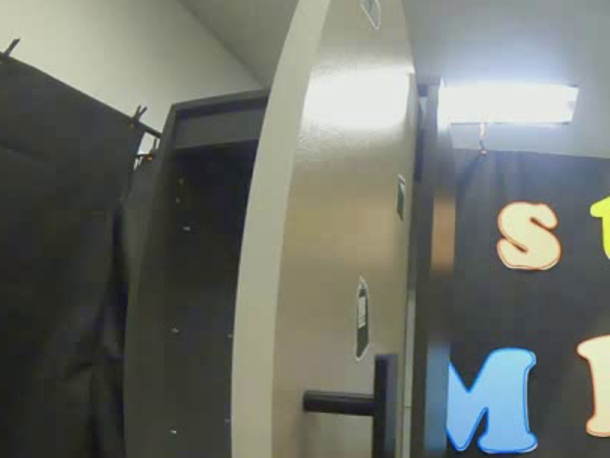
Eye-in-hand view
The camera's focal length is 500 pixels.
Estimate depth: the surface at (x=586, y=217). Use a full sentence.
Answer:
The distance from the camera to the surface at (x=586, y=217) is 124.5 centimeters.
From the surface at (x=127, y=158), how far is the surface at (x=452, y=442)? Use a full sentence.
Answer:
The actual distance between the surface at (x=127, y=158) and the surface at (x=452, y=442) is close to 113.2 centimeters.
In this picture, how far from the camera is the surface at (x=127, y=158)? Use a full sentence.
Answer:
Relative to the camera, the surface at (x=127, y=158) sits at a depth of 116.5 centimeters.
